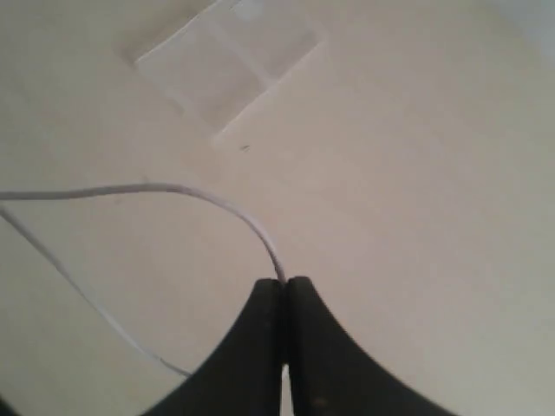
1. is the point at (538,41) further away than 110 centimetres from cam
no
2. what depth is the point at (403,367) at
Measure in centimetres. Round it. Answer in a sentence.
Seen from the camera, the point at (403,367) lies at a depth of 43 centimetres.
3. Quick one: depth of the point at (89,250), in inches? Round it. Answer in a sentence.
The camera sees the point at (89,250) at a depth of 15 inches.
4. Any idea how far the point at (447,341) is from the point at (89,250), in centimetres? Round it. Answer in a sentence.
The distance from the point at (447,341) to the point at (89,250) is 36 centimetres.
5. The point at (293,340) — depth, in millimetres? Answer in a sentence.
In this image, the depth of the point at (293,340) is roughly 95 millimetres.
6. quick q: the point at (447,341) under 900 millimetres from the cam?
yes
